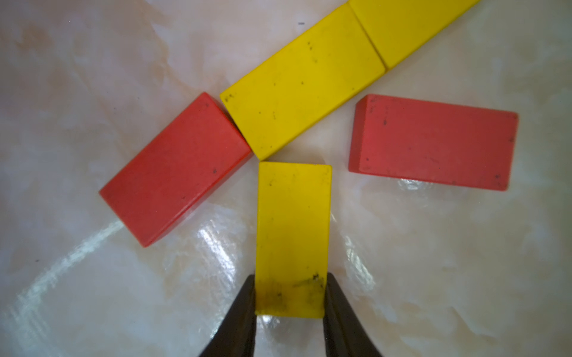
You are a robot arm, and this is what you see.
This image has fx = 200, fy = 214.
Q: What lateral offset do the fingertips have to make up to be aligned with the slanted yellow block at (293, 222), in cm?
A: 0.2 cm to the right
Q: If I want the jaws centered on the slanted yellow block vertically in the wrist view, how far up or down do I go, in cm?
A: 3.4 cm up
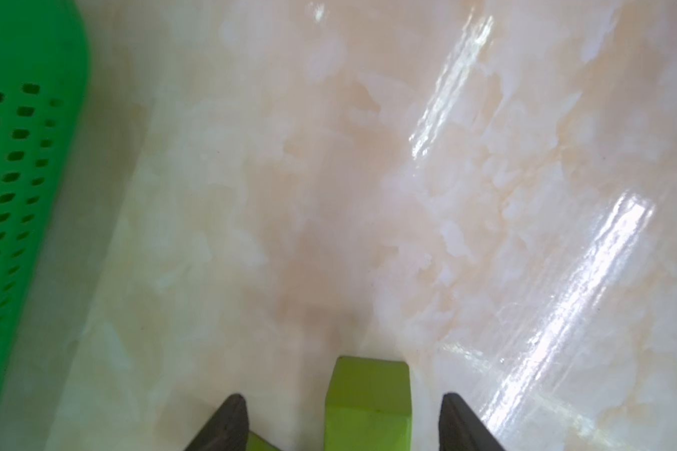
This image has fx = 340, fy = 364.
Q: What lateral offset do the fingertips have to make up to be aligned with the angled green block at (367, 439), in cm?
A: 0.7 cm to the right
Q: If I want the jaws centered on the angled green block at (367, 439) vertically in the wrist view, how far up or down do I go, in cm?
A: 2.5 cm down
